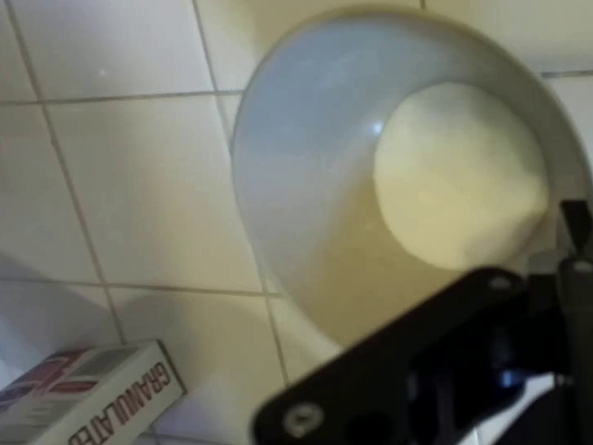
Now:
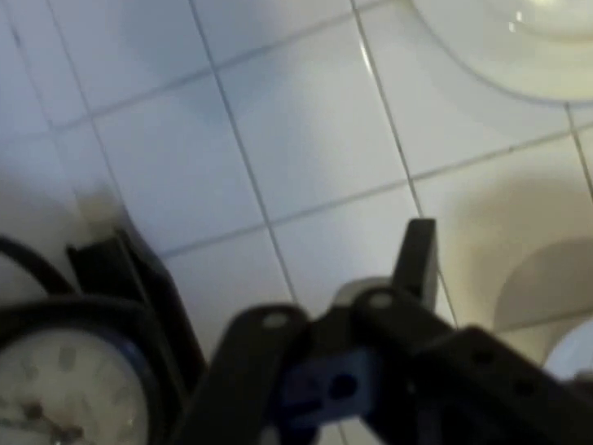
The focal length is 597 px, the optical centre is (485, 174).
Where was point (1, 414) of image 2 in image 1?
out of view
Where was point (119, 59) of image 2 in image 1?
out of view
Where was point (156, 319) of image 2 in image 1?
out of view
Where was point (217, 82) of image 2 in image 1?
out of view
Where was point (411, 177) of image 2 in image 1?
out of view
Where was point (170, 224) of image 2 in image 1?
out of view
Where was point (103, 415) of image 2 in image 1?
out of view
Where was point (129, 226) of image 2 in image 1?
out of view
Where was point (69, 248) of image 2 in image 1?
out of view
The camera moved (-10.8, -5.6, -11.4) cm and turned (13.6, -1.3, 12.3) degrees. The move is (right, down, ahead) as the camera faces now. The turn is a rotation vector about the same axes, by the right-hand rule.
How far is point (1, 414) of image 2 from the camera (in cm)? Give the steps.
In image 1: out of view, so can't triangulate
Depth by eye: about 38.1 cm
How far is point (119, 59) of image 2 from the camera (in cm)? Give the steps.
In image 1: out of view, so can't triangulate
Depth by eye: about 42.8 cm
